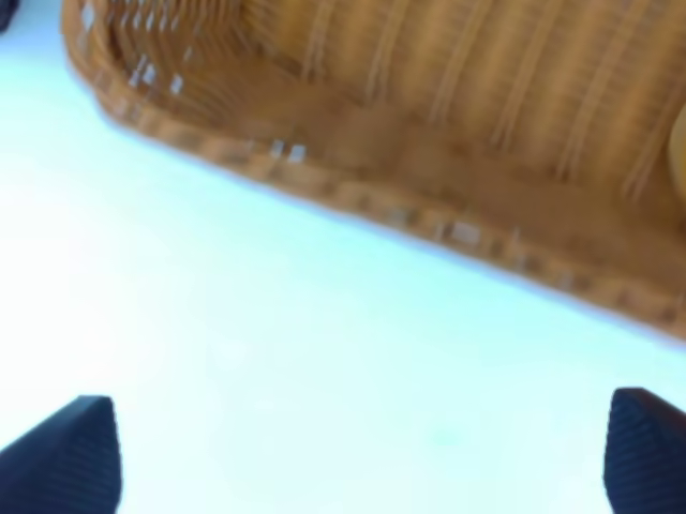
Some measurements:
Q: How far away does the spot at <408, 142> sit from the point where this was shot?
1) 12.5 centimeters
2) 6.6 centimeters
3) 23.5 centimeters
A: 3
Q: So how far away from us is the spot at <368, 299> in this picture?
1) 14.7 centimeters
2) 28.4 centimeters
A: 2
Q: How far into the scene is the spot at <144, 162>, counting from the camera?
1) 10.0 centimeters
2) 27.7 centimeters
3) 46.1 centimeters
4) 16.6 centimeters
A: 2
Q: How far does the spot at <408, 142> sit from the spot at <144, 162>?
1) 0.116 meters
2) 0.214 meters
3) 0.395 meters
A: 1
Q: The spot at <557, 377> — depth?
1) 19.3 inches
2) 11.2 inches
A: 2
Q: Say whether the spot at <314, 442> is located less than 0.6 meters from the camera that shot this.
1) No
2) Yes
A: 2
